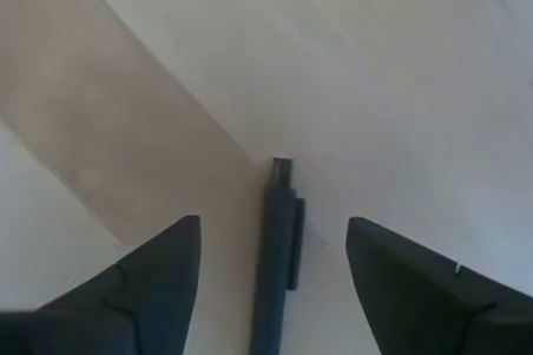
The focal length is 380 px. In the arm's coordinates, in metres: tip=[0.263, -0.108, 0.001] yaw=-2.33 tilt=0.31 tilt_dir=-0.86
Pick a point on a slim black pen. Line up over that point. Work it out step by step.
Slim black pen: at (274, 281)
Spot straight below the gripper: (276, 231)
Offset right in the image ≈ 0.000 m
Offset up in the image ≈ -0.017 m
Image right, in the arm's axes = (cos(yaw), sin(yaw)) = (cos(-2.33), sin(-2.33)) = (-0.688, -0.725)
Image up, in the arm's axes = (-sin(yaw), cos(yaw)) = (0.725, -0.688)
Move = offset right × image right + offset up × image up = 0.000 × (-0.688, -0.725) + (-0.017) × (0.725, -0.688) = (-0.012, 0.012) m
Goal = tip + move = (0.263, -0.108) + (-0.012, 0.012) = (0.251, -0.096) m
Distance to move = √((-0.012)² + 0.012²) = 0.017 m
Lined up before the move (within 0.02 m)? 0.017 < 0.02, so yes
